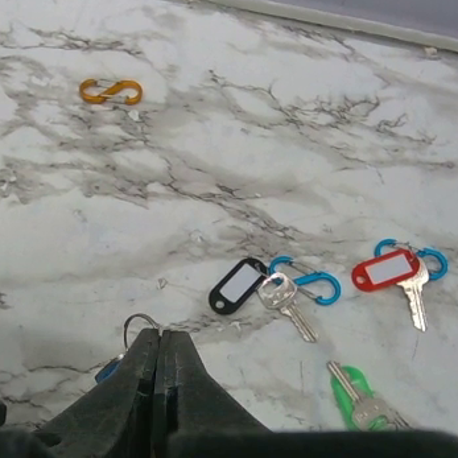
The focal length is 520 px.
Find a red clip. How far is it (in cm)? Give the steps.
Position in the image: (375, 273)
Endpoints: (354, 281), (417, 258)
Apparent size = √((417 − 354)² + (281 − 258)²) = 67 px
True size ≈ 4.8 cm
Distance from the camera = focal length × true size ÷ apparent size = 520 × 4.8 ÷ 67 = 37.3 cm
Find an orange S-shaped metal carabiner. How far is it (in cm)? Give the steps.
Position in the image: (111, 91)
Endpoints: (79, 92), (141, 92)
Apparent size = 141 − 79 = 62 px
True size ≈ 5.1 cm
Distance from the camera = focal length × true size ÷ apparent size = 520 × 5.1 ÷ 62 = 42.8 cm
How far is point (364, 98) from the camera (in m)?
0.45
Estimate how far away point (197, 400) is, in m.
0.09
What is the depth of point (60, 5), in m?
0.47
